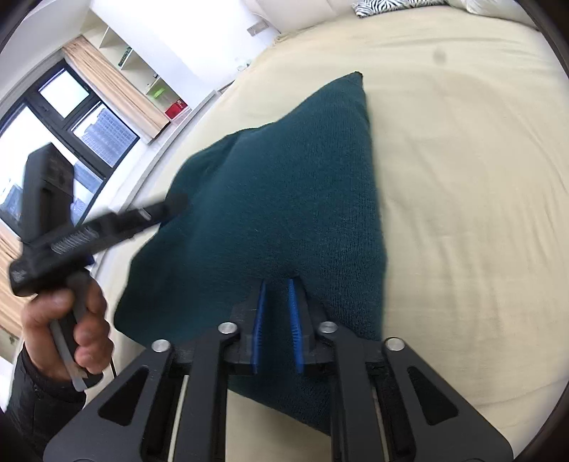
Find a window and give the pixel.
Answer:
(53, 117)

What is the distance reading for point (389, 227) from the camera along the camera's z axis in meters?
0.114

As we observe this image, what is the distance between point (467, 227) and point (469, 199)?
20mm

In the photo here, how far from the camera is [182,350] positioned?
0.072 m

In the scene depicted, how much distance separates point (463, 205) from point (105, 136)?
341.7 cm

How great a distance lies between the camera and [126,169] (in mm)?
2264

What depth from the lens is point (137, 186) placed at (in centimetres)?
147.0

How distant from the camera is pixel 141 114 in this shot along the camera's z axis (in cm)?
211.4

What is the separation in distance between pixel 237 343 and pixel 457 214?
0.415ft

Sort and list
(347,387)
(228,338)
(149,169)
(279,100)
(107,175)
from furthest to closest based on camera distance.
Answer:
1. (107,175)
2. (149,169)
3. (279,100)
4. (228,338)
5. (347,387)

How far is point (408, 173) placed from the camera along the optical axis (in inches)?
4.84

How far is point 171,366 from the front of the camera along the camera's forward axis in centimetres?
6.3

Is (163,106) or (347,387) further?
(163,106)

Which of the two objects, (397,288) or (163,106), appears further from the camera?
(163,106)

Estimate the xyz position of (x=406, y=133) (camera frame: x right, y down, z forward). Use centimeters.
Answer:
(9.9, -8.0, 14.1)

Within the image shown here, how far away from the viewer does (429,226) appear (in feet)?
0.326

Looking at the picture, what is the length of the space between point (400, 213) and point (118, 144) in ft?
10.982

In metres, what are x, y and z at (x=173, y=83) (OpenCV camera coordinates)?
(-1.141, -1.591, 1.734)
